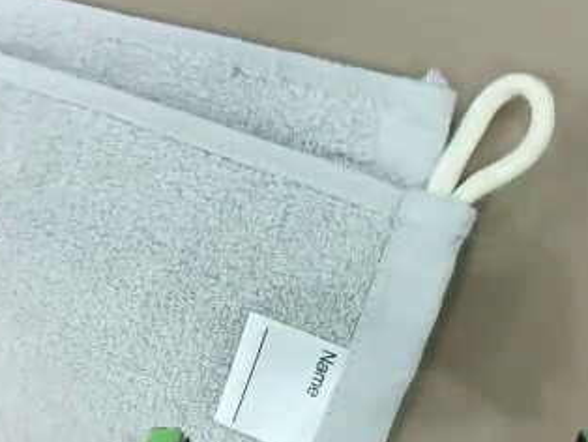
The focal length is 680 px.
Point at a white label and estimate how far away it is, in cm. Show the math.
Position in the image: (281, 377)
Endpoints: (230, 368), (326, 406)
Span in pixels = sqrt((326 - 230)^2 + (406 - 368)^2) = 103 px
True span ≈ 2.7 cm
Distance from the camera = focal length * true span / span in pixels = 680 * 2.7 / 103 = 17.8 cm
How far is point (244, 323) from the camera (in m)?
0.170
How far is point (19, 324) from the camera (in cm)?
17.8
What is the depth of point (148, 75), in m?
0.166
